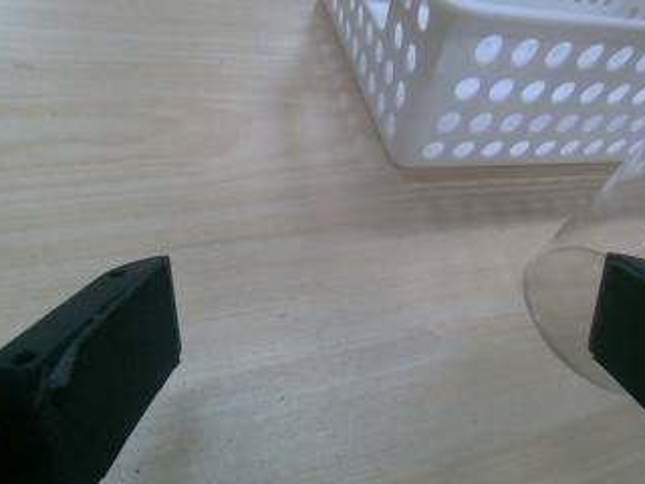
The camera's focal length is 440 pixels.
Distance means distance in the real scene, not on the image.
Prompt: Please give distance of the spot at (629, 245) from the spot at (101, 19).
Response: 9.4 inches or so.

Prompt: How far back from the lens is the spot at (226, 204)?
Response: Maybe 6.3 inches.

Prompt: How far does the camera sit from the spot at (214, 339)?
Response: That's 5.1 inches.

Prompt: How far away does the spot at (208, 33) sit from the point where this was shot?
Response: I'd estimate 8.8 inches.

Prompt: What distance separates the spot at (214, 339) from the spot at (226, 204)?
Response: About 2.1 inches apart.

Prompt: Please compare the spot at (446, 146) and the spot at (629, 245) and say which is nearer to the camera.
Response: The spot at (629, 245) is nearer the lens.

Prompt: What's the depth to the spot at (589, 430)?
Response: Maybe 5.2 inches.

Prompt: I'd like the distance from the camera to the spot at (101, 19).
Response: Roughly 8.4 inches from the viewpoint.

